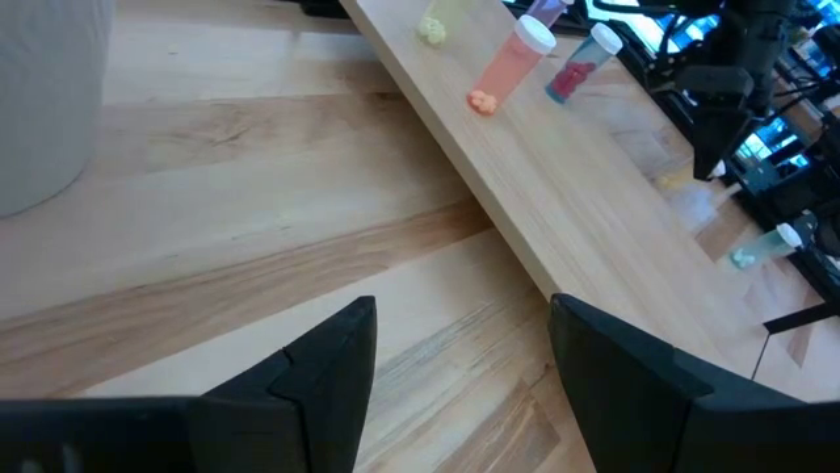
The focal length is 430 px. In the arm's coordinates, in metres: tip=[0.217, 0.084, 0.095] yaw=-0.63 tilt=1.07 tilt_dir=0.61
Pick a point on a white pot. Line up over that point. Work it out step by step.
White pot: at (54, 30)
Where the gripper would land: (318, 411)
Error right in the image ≈ -0.123 m
Error up in the image ≈ 0.079 m
Image right, in the arm's axes = (cos(yaw), sin(yaw)) = (cos(-0.63), sin(-0.63)) = (0.808, -0.589)
Image up, in the arm's axes = (-sin(yaw), cos(yaw)) = (0.589, 0.808)
Move = error right · image right + error up · image up = -0.123 · (0.808, -0.589) + 0.079 · (0.589, 0.808) = (-0.053, 0.136) m
Goal = tip + move = (0.217, 0.084) + (-0.053, 0.136) = (0.164, 0.220) m
Distance to move = √((-0.053)² + 0.136²) = 0.146 m
Lined up before moving (within 0.02 m)? 0.146 ≥ 0.02, so no
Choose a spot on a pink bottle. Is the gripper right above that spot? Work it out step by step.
Pink bottle: at (532, 41)
Where the gripper would land: (318, 411)
Error right in the image ≈ 0.064 m
Error up in the image ≈ 0.193 m
Image right, in the arm's axes = (cos(yaw), sin(yaw)) = (cos(-0.63), sin(-0.63)) = (0.808, -0.589)
Image up, in the arm's axes = (-sin(yaw), cos(yaw)) = (0.589, 0.808)
Move = error right · image right + error up · image up = 0.064 · (0.808, -0.589) + 0.193 · (0.589, 0.808) = (0.165, 0.118) m
Goal = tip + move = (0.217, 0.084) + (0.165, 0.118) = (0.382, 0.202) m
Distance to move = √(0.165² + 0.118²) = 0.203 m
Lined up (within 0.02 m)? 0.203 ≥ 0.02, so no
